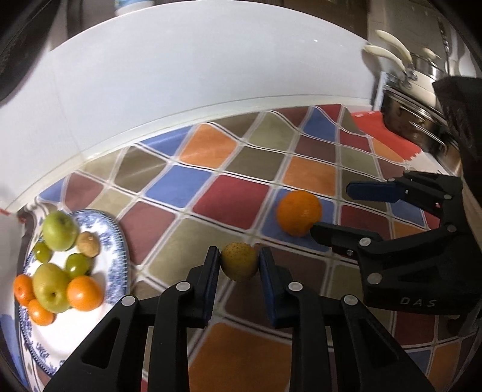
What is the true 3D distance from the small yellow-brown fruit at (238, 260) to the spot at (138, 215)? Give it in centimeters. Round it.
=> Approx. 14 cm
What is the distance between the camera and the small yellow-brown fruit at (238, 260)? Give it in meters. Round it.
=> Approx. 0.11 m
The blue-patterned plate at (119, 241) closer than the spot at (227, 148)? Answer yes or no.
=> Yes
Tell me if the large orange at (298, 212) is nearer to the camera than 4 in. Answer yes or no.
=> No
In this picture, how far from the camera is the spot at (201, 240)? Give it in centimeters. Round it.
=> Approx. 17 cm
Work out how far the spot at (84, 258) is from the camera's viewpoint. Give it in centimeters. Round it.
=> Approx. 13 cm
